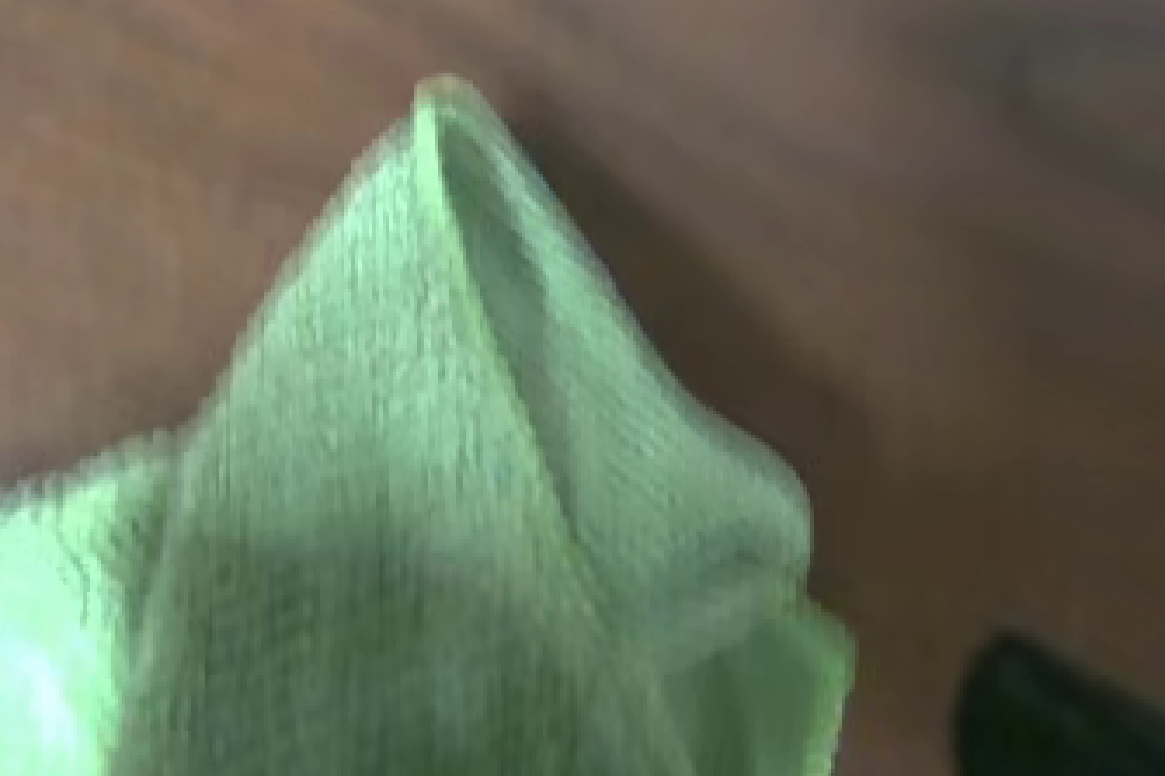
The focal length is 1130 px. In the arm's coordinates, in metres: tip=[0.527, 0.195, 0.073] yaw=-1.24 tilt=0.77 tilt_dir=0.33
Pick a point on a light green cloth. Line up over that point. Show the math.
Light green cloth: pixel (373, 662)
Going straight down, the gripper lands at: (416, 702)
Offset right in the picture ≈ -0.007 m
Offset up in the picture ≈ 0.005 m
Picture right, in the arm's axes = (cos(yaw), sin(yaw)) = (cos(-1.24), sin(-1.24)) = (0.325, -0.946)
Picture up, in the arm's axes = (-sin(yaw), cos(yaw)) = (0.946, 0.325)
Move = offset right × picture right + offset up × picture up = -0.007 × (0.325, -0.946) + 0.005 × (0.946, 0.325) = (0.002, 0.008) m
Goal = tip + move = (0.527, 0.195) + (0.002, 0.008) = (0.529, 0.203) m
Distance to move = √(0.002² + 0.008²) = 0.008 m
Lined up before the move (within 0.02 m)? 0.008 < 0.02, so yes
